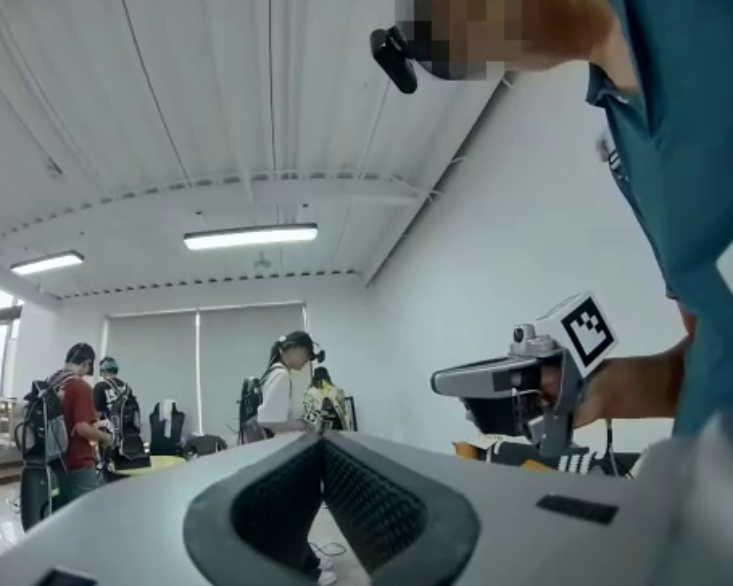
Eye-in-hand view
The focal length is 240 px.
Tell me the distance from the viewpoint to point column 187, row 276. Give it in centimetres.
284 centimetres
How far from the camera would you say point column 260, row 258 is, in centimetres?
235 centimetres
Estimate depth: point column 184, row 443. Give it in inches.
88 inches
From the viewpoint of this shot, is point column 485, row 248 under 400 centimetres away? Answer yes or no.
Yes
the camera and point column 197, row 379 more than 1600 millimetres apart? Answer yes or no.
Yes
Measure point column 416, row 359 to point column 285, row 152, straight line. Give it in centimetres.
243 centimetres
